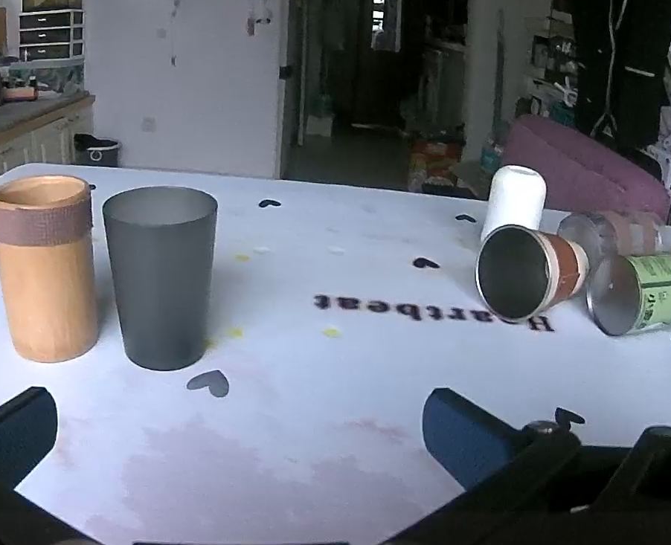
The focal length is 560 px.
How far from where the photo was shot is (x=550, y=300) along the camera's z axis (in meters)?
0.433

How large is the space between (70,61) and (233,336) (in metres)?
2.688

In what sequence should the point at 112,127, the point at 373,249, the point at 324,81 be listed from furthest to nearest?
1. the point at 324,81
2. the point at 112,127
3. the point at 373,249

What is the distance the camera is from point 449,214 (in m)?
0.685

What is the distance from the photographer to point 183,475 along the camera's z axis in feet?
0.880

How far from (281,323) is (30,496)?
22.8 cm

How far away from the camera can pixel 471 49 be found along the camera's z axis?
2.667 m

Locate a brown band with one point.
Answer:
(43, 222)

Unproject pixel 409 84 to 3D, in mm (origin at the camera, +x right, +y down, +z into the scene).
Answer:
(624, -1481, 4227)

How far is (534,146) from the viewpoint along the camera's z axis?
1326 millimetres

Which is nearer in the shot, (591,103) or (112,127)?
(591,103)

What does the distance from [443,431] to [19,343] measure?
306 millimetres

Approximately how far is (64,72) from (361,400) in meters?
2.762

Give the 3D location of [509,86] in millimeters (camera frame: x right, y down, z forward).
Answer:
(859, -870, 2465)

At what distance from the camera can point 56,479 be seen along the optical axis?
247 mm

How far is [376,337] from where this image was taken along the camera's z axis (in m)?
0.416

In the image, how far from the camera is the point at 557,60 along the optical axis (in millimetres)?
1747

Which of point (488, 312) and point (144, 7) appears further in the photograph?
point (144, 7)
